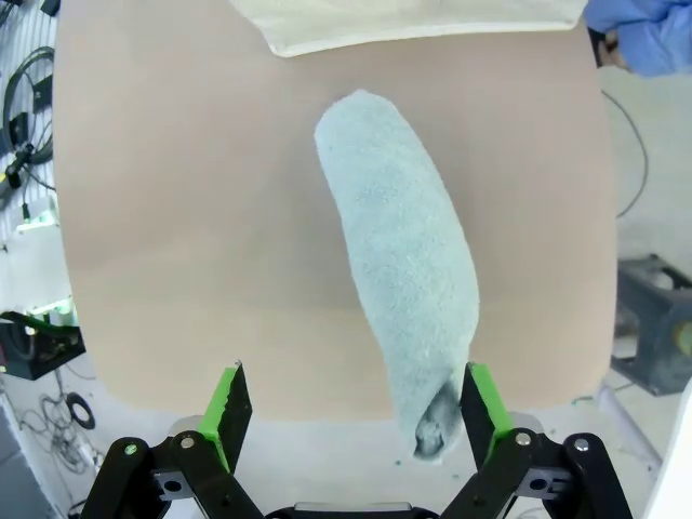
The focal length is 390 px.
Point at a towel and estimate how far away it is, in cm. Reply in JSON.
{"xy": [409, 256], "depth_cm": 18.4}
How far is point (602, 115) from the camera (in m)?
0.27
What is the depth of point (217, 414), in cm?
10.9
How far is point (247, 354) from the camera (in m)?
0.38
